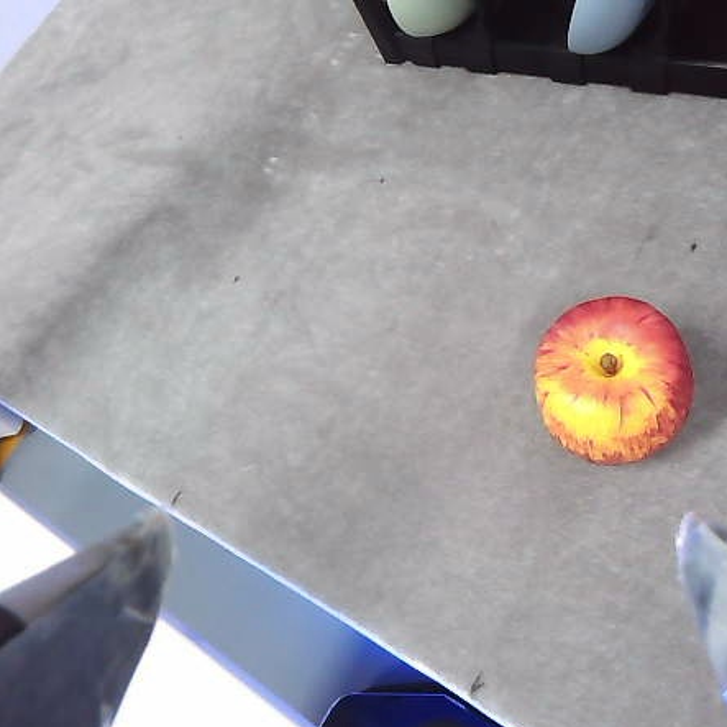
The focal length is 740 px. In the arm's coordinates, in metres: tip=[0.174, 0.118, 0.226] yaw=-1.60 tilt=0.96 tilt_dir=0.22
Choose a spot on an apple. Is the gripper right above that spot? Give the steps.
Apple: at (614, 379)
Where the gripper would land: (599, 710)
Offset right in the image ≈ 0.029 m
Offset up in the image ≈ 0.117 m
Image right, in the arm's axes = (cos(yaw), sin(yaw)) = (cos(-1.60), sin(-1.60)) = (-0.029, -1.000)
Image up, in the arm's axes = (-sin(yaw), cos(yaw)) = (1.000, -0.029)
Move = offset right × image right + offset up × image up = 0.029 × (-0.029, -1.000) + 0.117 × (1.000, -0.029) = (0.116, -0.032) m
New position = tip + move = (0.174, 0.118) + (0.116, -0.032) = (0.290, 0.086) m
Distance to move = √(0.116² + (-0.032)²) = 0.120 m
Lined up (within 0.02 m)? 0.120 ≥ 0.02, so no
